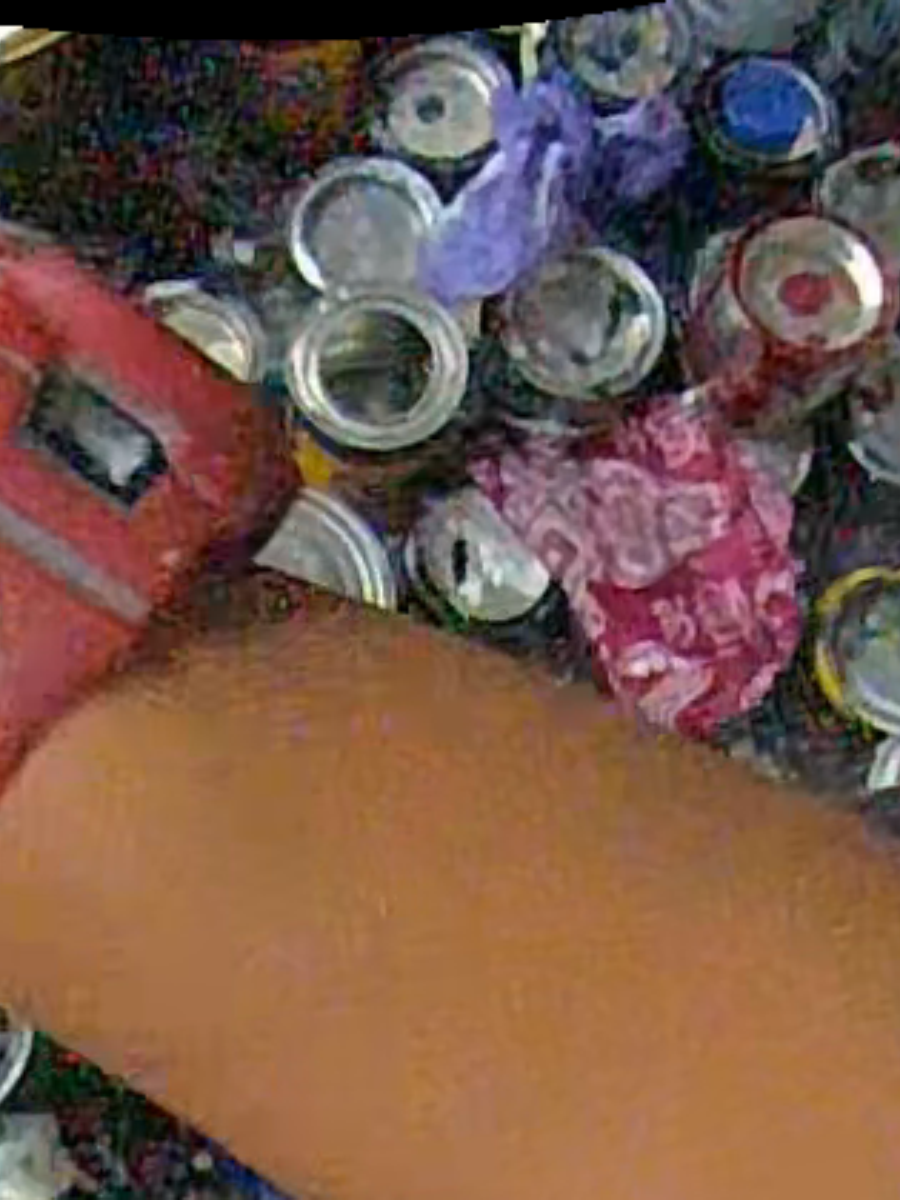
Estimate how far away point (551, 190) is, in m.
0.71
